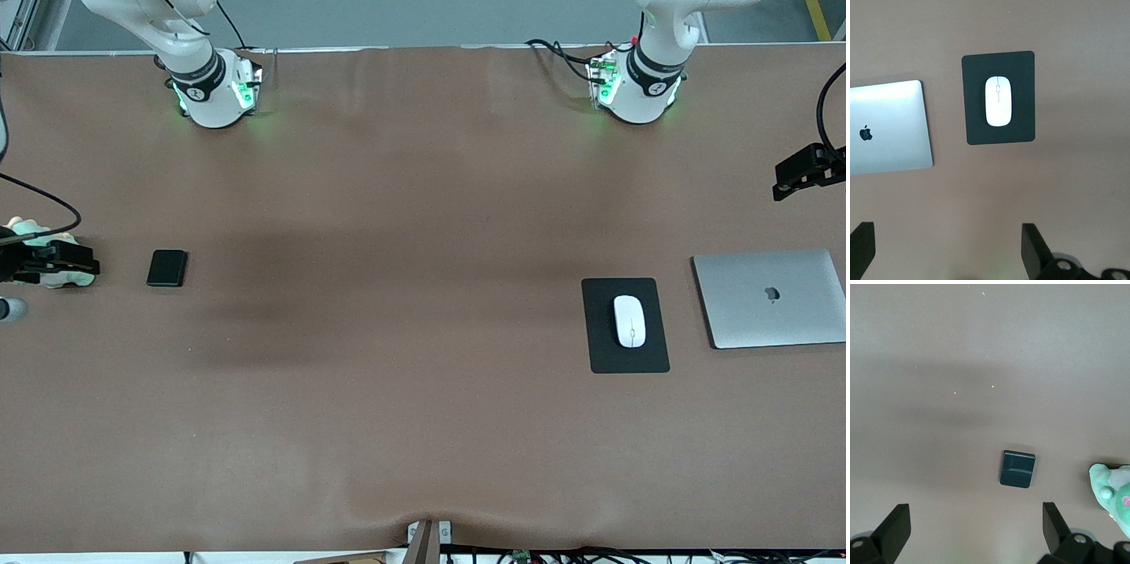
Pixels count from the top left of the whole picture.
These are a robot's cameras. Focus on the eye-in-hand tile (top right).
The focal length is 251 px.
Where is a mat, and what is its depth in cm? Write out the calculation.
Pixel: (974, 122)
Edge pixels: (997, 52), (1003, 143)
Span in the image = √((1003 - 997)² + (143 - 52)²) = 91 px
Physical span ≈ 20.9 cm
Distance = focal length × physical span / span in the image = 251 × 20.9 / 91 = 57.6 cm
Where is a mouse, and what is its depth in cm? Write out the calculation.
Pixel: (997, 101)
Edge pixels: (998, 76), (998, 126)
Span in the image = 126 - 76 = 50 px
Physical span ≈ 11.1 cm
Distance = focal length × physical span / span in the image = 251 × 11.1 / 50 = 55.7 cm
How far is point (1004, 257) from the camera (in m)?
0.686
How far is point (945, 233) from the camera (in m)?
0.672
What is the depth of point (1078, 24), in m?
0.544
